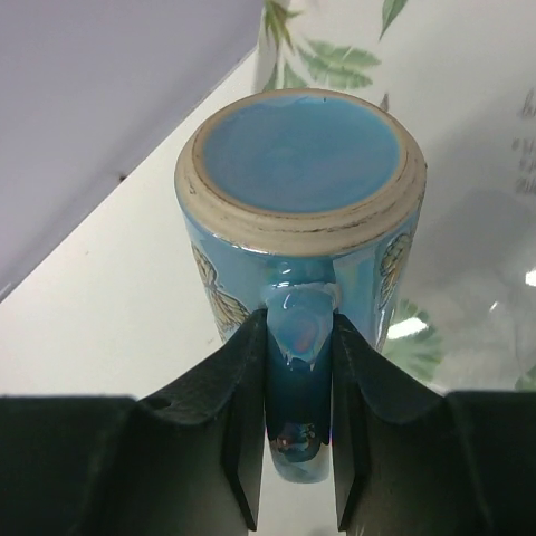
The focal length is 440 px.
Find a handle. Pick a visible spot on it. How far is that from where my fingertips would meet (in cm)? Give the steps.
Where the fingertips would meet: pixel (299, 322), depth ≈ 14.9 cm
Handle: pixel (299, 318), depth ≈ 12.4 cm
Forward = object depth − fingertip depth = 12.4 − 14.9 = -2.5 cm
Right of the fingertips ≈ 0.1 cm
Down from the fingertips ≈ -0.4 cm
Total distance = √(forward² + right² + down²) = √((-2.5)² + 0.1² + (-0.4)²) = 2.5 cm
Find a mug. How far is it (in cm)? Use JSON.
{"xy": [299, 183], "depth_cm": 13.6}
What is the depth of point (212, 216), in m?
0.13
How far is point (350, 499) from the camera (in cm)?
8.8
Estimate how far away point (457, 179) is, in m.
0.26
